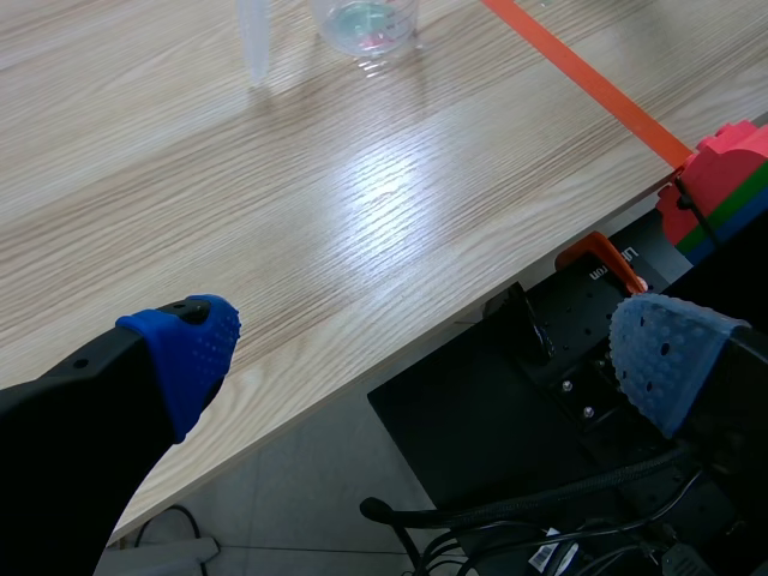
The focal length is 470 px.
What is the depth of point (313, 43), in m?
0.346
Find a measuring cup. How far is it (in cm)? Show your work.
Location: (358, 27)
Edges: (318, 28), (414, 28)
Size in the image = 414 - 318 = 96 px
True size ≈ 6.9 cm
Depth = focal length × true size / size in the image = 470 × 6.9 / 96 = 33.8 cm
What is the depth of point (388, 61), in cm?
33.7
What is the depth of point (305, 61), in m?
0.339
